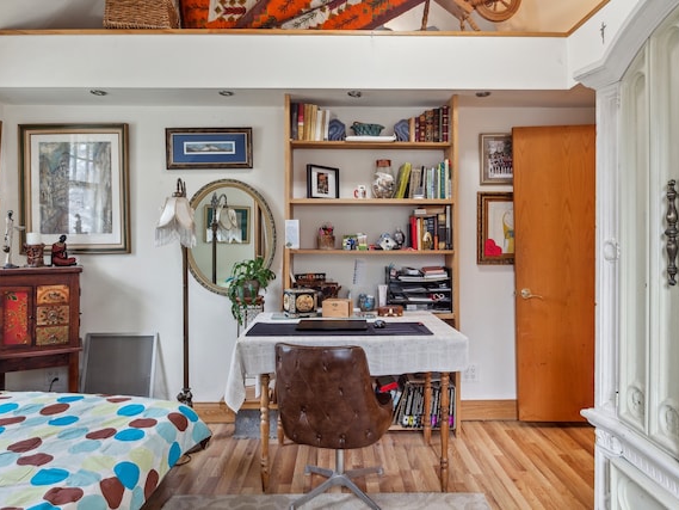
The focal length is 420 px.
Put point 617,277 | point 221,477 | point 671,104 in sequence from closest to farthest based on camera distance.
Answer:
point 671,104 → point 617,277 → point 221,477

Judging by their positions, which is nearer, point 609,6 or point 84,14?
point 609,6

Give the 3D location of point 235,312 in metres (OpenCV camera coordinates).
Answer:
(-0.70, 0.39, 2.90)

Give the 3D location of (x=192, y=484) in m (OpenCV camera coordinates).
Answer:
(-0.79, 1.23, 2.31)

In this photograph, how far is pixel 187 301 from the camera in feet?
9.79

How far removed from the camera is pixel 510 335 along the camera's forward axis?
3.15 m

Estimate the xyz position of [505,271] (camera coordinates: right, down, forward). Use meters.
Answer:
(1.24, 0.13, 3.14)

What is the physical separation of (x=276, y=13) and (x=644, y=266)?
262 cm

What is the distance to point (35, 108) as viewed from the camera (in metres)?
3.13

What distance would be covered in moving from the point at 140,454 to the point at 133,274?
5.99 ft

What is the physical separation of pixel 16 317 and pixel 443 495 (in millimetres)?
2682

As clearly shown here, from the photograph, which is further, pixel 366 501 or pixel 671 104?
pixel 366 501

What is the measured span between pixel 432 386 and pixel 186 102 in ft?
8.55

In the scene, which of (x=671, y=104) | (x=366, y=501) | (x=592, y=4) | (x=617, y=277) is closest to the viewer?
(x=671, y=104)

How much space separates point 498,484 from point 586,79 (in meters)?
2.01

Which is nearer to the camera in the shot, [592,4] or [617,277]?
[617,277]

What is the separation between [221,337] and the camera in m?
3.19

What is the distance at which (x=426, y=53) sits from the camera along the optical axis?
269 centimetres

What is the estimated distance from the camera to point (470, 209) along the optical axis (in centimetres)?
313

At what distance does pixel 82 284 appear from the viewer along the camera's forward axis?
125 inches

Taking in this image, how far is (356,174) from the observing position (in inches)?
123

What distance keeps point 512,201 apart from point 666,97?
76.6 inches

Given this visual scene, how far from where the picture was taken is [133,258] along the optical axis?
3.17 metres
